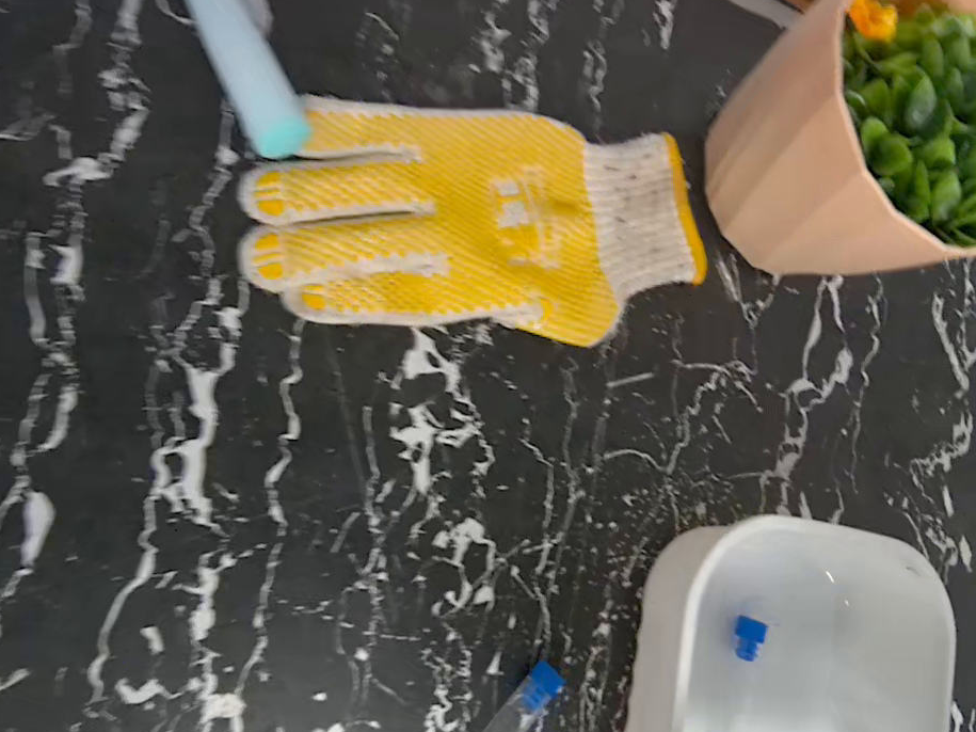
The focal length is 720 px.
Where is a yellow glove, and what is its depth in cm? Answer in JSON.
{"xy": [433, 216], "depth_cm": 33.8}
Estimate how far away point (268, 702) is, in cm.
31.6
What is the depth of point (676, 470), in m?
0.396
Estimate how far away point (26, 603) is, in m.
0.287
